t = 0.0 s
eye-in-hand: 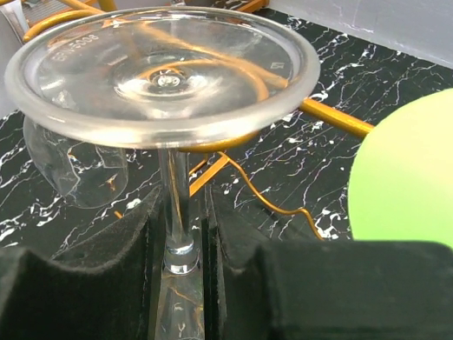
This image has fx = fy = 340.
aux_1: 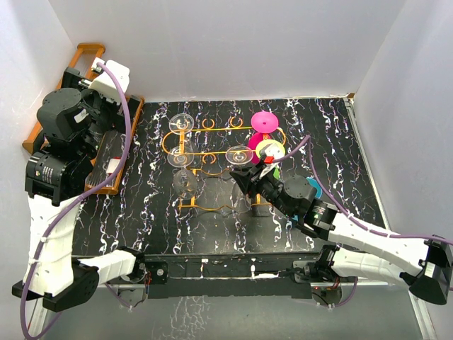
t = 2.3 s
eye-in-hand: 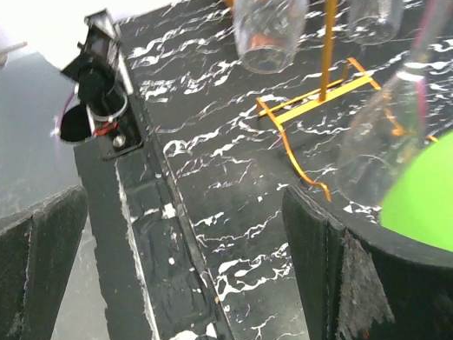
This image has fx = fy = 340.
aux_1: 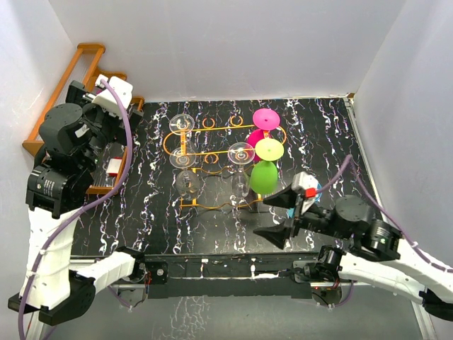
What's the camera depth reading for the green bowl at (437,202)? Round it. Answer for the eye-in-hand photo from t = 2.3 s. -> 18 cm
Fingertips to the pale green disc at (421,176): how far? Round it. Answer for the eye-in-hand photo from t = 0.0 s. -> 10 cm
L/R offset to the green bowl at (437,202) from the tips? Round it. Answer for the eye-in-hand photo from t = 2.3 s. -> right: 14 cm
